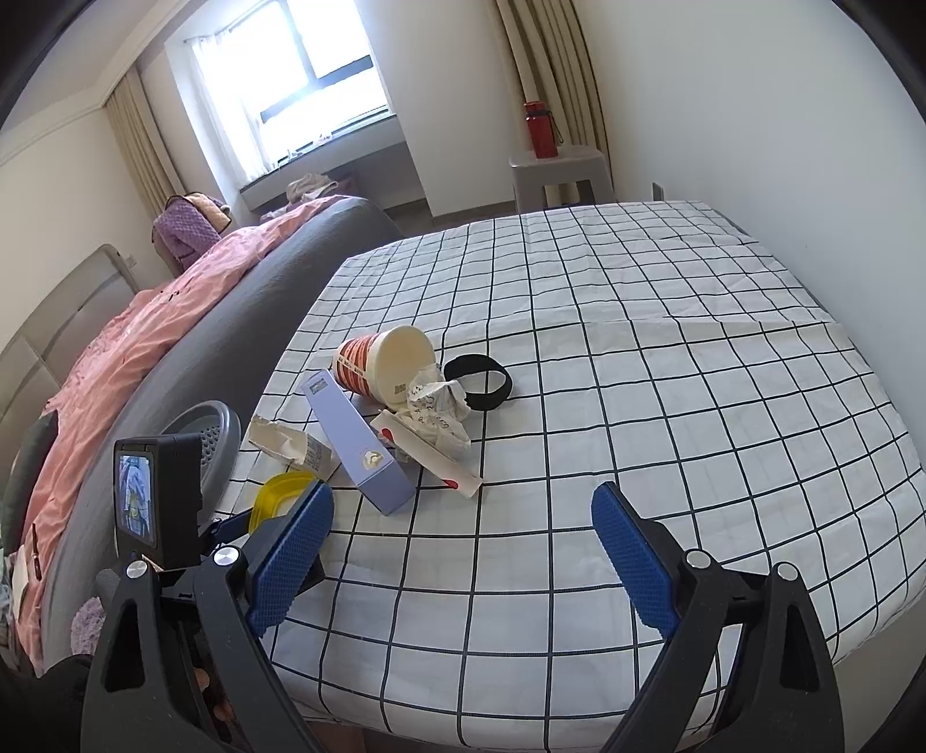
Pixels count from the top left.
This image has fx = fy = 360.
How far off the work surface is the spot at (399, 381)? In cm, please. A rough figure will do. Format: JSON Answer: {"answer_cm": 3}
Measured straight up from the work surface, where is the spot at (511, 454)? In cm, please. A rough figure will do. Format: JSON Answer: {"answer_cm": 0}
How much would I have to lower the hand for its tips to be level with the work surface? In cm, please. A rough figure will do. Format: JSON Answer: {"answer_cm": 10}
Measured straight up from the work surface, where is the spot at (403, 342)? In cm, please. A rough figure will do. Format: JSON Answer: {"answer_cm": 5}
